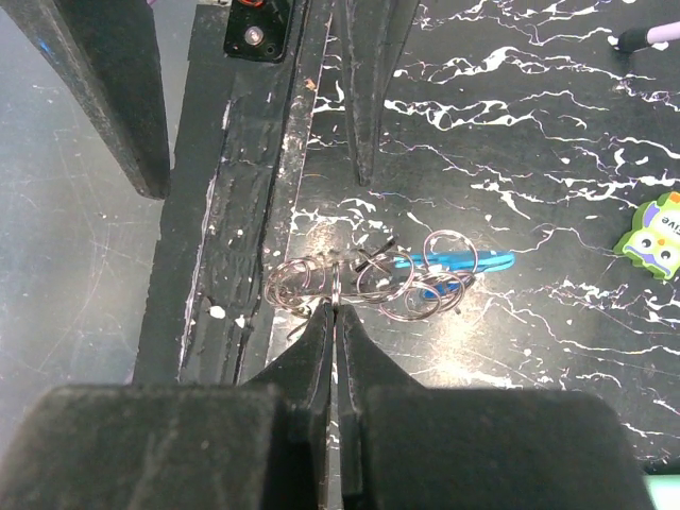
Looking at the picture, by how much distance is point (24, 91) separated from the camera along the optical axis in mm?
503

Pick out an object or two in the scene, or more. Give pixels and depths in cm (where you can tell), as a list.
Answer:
- glossy black marbled table [553,138]: 40.3 cm
- curved blue plastic clasp [468,258]

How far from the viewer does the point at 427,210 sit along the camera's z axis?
16.59 inches

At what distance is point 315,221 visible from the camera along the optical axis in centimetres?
44.0

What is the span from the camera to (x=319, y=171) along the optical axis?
0.440 meters

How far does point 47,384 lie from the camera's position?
49.1cm

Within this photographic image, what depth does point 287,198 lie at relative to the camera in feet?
1.478

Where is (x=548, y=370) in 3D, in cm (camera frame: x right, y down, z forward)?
(20.1, 10.7, 40.0)

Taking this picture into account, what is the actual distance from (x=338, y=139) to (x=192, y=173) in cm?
16.7

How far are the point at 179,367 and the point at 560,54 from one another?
512mm

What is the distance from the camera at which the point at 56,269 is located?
491 millimetres

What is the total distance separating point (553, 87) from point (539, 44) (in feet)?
0.151

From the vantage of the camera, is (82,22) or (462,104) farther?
(462,104)

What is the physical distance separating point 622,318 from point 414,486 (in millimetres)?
448

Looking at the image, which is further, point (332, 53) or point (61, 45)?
point (332, 53)

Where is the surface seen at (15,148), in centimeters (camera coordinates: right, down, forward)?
(-39.8, -13.6, 50.4)

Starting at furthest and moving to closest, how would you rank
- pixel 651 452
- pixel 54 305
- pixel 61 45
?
pixel 54 305
pixel 651 452
pixel 61 45

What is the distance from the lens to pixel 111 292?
478mm
